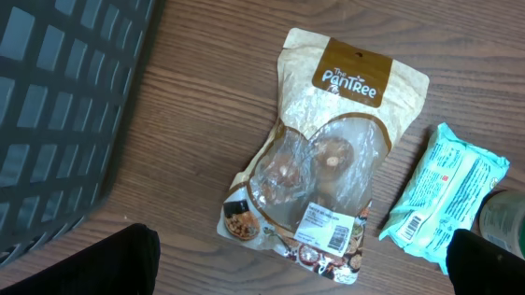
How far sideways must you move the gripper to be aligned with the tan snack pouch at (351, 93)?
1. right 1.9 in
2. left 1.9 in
1
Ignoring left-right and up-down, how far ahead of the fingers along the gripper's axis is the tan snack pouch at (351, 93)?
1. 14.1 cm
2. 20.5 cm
2
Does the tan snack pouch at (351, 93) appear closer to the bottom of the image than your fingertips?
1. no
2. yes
1
